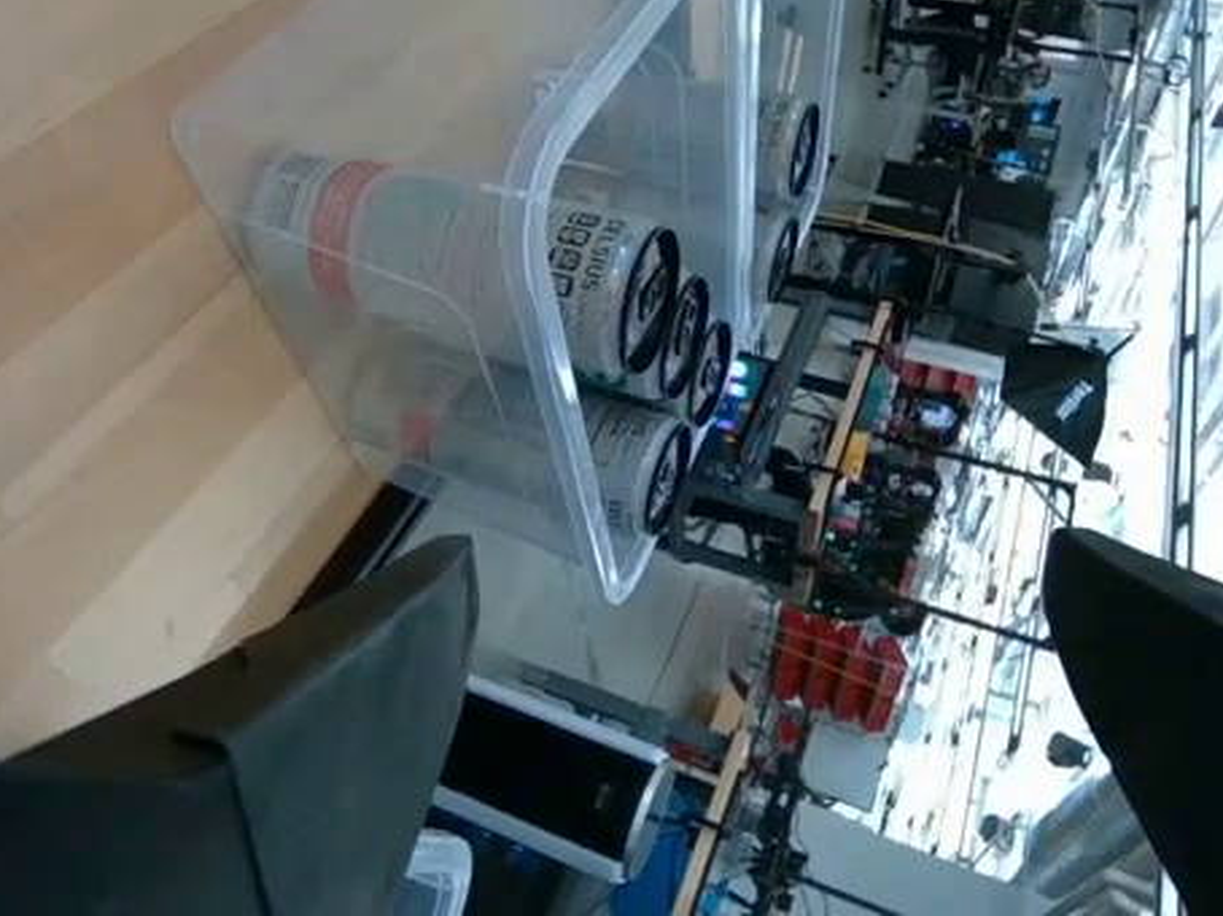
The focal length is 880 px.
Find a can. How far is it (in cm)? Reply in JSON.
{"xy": [707, 389], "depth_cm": 41.5}
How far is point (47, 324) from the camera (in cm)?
26.8
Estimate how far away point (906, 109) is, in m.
5.141
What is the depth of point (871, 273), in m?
3.841
